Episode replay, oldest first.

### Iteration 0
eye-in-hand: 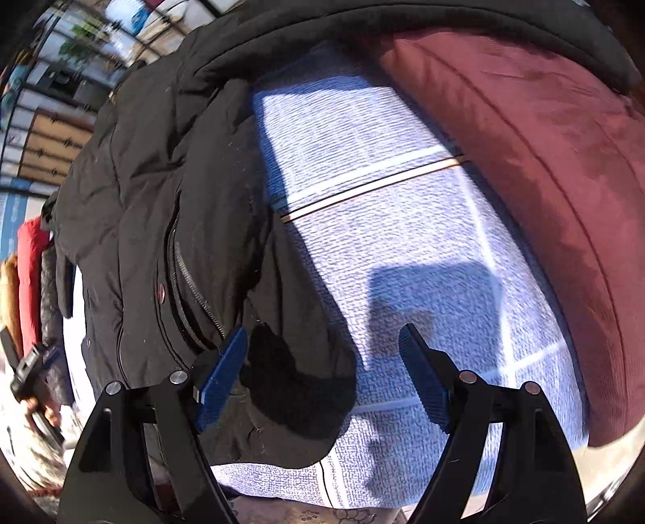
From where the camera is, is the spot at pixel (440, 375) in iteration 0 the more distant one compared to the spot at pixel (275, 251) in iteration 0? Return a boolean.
false

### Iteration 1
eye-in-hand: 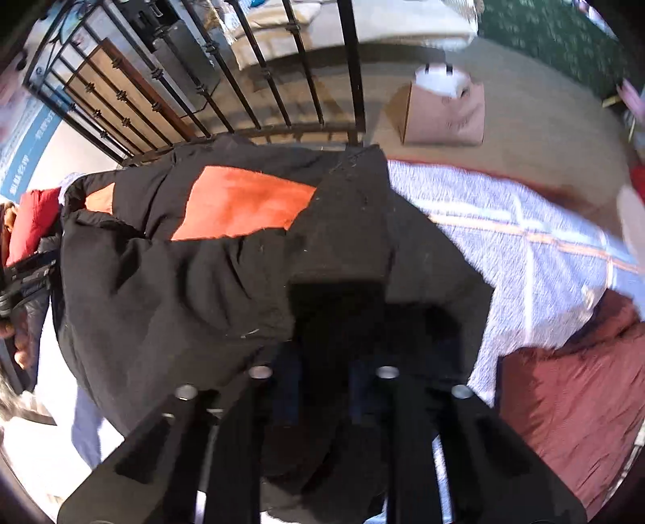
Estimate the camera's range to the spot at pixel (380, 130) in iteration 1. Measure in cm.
approximately 79.7 centimeters
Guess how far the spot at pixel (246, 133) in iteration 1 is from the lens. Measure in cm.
approximately 88.9 centimeters
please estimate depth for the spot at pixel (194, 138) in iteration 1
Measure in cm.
approximately 85.7 centimeters
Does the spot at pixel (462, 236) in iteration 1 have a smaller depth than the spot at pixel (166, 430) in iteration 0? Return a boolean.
false
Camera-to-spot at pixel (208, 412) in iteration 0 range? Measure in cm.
approximately 6.4 centimeters
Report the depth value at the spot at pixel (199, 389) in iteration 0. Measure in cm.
approximately 6.6 centimeters
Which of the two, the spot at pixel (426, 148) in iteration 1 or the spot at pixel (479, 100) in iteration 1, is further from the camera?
the spot at pixel (426, 148) in iteration 1
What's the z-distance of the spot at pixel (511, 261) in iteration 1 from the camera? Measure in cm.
approximately 19.0 centimeters
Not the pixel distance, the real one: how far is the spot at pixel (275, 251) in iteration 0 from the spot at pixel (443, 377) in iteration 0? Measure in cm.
approximately 12.6 centimeters
